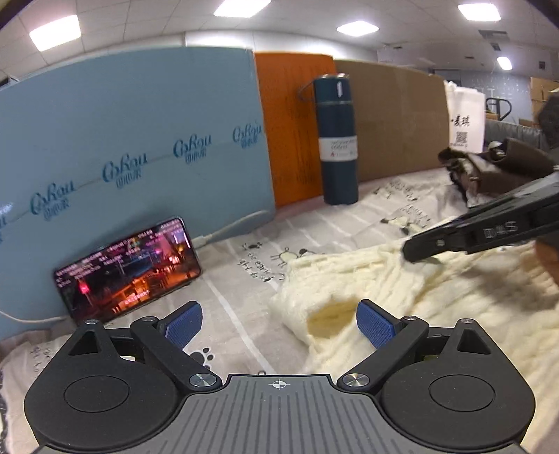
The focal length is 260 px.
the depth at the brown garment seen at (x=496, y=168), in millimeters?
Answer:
276 mm
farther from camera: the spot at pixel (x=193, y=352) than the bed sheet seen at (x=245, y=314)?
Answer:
no
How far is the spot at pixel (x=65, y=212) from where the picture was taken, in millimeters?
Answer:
193 mm
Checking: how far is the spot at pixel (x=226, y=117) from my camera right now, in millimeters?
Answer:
309 mm
